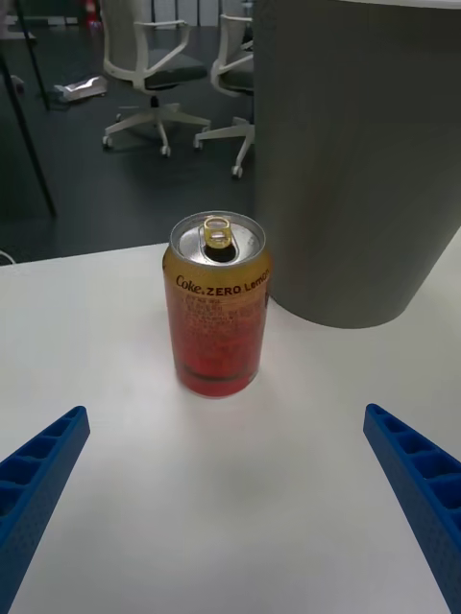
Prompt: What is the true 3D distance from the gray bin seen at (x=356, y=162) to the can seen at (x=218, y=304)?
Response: 120 millimeters

